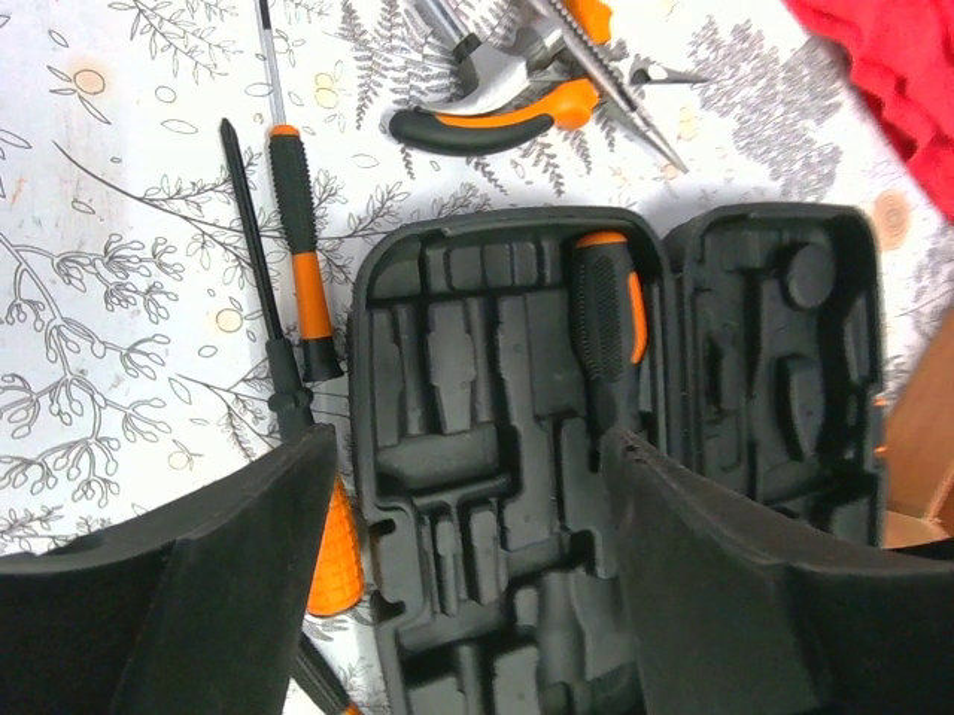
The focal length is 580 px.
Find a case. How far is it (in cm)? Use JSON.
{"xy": [498, 604], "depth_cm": 25.6}
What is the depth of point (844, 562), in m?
0.065
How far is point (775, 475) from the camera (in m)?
0.330
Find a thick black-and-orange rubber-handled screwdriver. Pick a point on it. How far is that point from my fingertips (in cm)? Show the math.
Where the fingertips would meet: at (465, 438), depth ≈ 14.9 cm
Thick black-and-orange rubber-handled screwdriver: at (607, 312), depth ≈ 24.4 cm
Forward = object depth - fingertip depth = 24.4 - 14.9 = 9.5 cm
Right of the fingertips ≈ 5.7 cm
Down from the fingertips ≈ -4.1 cm
Straight-line distance = √(forward² + right² + down²) = √(9.5² + 5.7² + (-4.1)²) = 11.8 cm
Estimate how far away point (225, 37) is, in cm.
20.6
